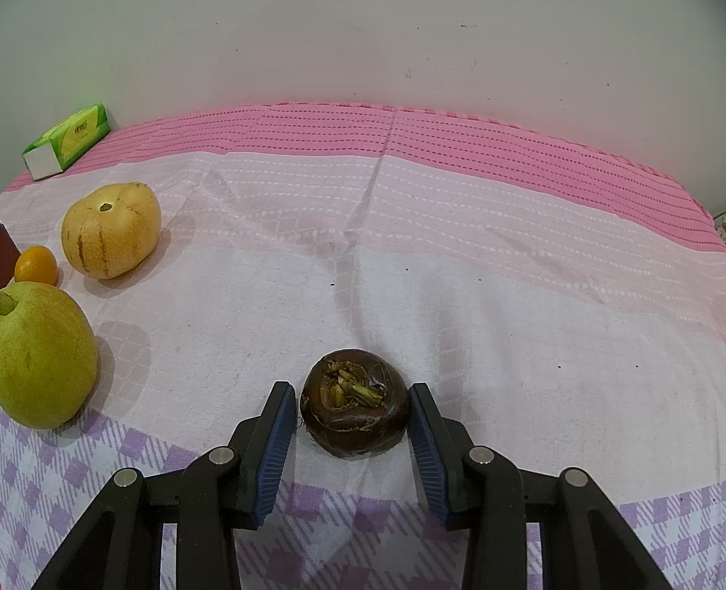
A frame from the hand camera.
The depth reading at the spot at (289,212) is 20 centimeters.
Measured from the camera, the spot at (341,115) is 33 centimeters away.
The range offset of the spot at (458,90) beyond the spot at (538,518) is 27 centimeters.
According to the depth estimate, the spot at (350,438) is 10 centimeters from the camera.
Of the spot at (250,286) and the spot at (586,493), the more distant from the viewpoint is the spot at (250,286).
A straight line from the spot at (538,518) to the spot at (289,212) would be 20 centimeters long.
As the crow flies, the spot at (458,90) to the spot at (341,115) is 14 centimeters.
